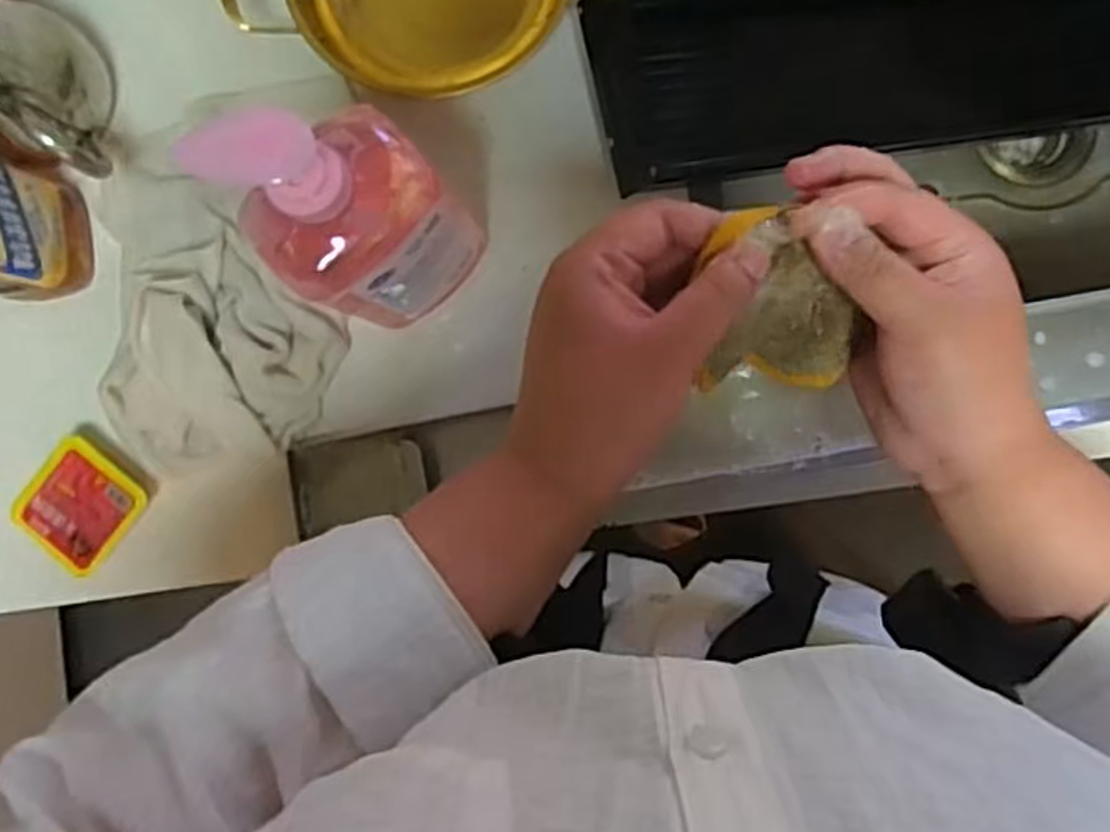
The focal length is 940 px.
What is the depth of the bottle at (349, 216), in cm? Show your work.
Edges: (237, 109), (422, 319)
True size ≈ 14.6 cm
Apparent size = √((422 − 237)² + (319 − 109)²) = 280 px
Depth = focal length × true size ÷ apparent size = 940 × 14.6 ÷ 280 = 49.0 cm
